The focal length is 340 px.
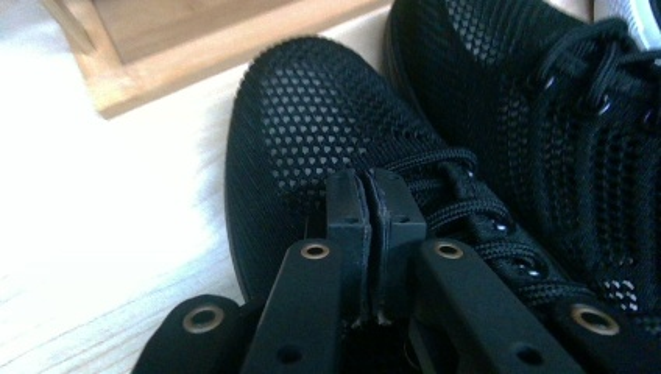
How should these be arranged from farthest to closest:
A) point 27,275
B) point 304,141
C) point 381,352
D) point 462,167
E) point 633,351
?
1. point 27,275
2. point 304,141
3. point 462,167
4. point 381,352
5. point 633,351

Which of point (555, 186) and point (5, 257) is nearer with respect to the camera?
point (555, 186)

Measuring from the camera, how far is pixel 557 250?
0.124 m

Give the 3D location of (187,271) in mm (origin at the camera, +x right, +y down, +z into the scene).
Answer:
(-66, 39, 156)

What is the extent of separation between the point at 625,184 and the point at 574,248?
27mm

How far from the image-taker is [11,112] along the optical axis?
0.578 feet

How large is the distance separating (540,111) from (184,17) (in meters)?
0.197

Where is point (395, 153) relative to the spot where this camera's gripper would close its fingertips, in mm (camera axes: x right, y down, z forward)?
(14, -20, 9)

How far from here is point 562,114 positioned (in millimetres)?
119

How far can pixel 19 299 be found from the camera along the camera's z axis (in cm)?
14.6

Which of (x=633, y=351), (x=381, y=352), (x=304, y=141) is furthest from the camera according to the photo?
(x=304, y=141)

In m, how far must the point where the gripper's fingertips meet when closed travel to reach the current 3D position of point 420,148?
0.033

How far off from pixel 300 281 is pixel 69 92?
0.194m

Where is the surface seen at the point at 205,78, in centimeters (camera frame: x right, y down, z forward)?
(-7.2, -6.2, 19.2)

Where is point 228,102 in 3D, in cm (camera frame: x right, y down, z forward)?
(-5.7, -4.8, 18.9)

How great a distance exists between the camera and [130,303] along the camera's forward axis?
0.149 m

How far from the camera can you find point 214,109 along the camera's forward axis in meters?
0.187

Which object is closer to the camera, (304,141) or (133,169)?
(304,141)

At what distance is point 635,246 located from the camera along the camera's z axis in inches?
4.33

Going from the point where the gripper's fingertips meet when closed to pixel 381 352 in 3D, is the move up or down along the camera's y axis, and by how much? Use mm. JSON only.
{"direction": "down", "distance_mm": 35}

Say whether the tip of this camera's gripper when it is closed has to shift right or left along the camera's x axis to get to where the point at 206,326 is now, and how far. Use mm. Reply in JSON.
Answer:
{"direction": "left", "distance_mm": 31}

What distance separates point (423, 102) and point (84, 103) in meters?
0.180

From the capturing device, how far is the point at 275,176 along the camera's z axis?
0.125 meters

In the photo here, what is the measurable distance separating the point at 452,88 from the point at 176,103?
144mm

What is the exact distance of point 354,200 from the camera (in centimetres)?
9.0

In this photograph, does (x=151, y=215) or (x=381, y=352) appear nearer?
(x=381, y=352)
